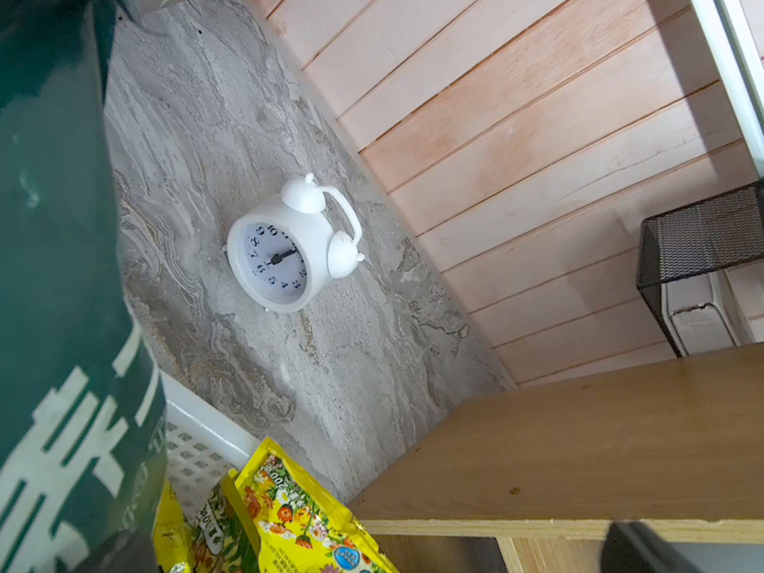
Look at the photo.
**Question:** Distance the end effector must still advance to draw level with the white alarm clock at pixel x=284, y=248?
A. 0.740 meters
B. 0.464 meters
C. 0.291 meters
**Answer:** C. 0.291 meters

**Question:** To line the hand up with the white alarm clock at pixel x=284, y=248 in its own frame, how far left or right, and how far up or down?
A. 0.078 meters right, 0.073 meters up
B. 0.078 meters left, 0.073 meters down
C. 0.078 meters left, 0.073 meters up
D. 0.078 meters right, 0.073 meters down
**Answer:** B. 0.078 meters left, 0.073 meters down

